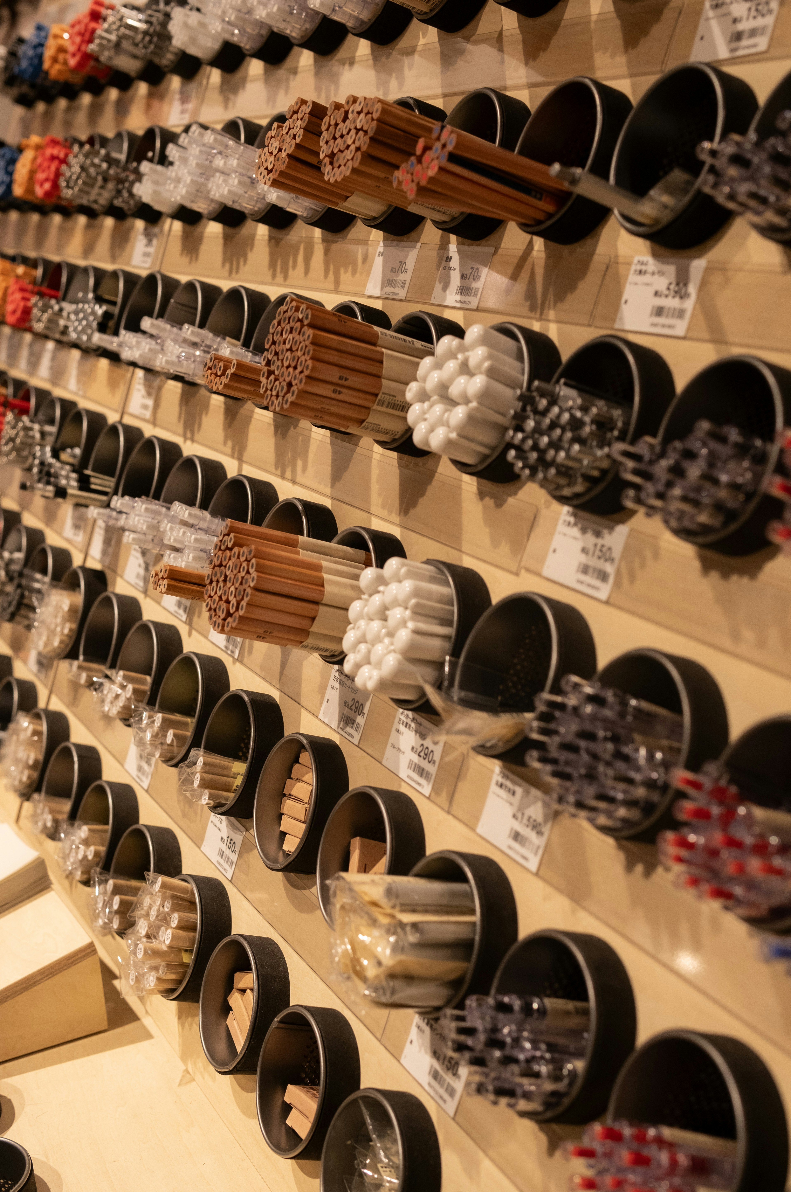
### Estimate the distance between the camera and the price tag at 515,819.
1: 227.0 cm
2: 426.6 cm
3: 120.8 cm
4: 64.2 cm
4

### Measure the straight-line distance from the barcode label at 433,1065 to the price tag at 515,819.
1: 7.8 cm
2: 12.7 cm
2

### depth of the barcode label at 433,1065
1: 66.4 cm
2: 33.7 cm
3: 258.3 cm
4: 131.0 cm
1

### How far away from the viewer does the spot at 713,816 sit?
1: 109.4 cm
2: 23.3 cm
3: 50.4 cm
3

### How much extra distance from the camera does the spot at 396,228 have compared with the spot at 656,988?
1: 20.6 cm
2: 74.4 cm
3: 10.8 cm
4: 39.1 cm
1

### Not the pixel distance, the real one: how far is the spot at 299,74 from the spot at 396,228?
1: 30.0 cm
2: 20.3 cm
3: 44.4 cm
2

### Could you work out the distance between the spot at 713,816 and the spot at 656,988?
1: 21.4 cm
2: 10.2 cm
2

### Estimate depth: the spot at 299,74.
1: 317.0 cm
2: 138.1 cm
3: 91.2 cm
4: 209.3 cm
3

